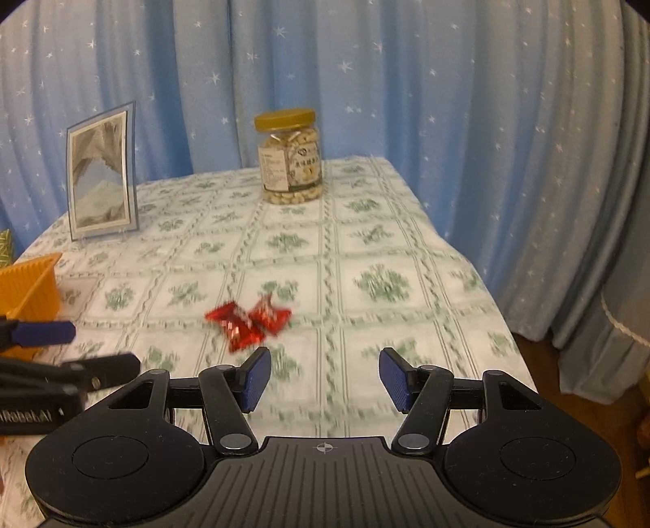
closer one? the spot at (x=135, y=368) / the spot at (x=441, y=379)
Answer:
The spot at (x=441, y=379).
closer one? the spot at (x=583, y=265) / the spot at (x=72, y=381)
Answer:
The spot at (x=72, y=381).
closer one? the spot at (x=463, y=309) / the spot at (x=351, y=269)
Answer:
The spot at (x=463, y=309).
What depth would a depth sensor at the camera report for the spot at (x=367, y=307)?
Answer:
27 cm.
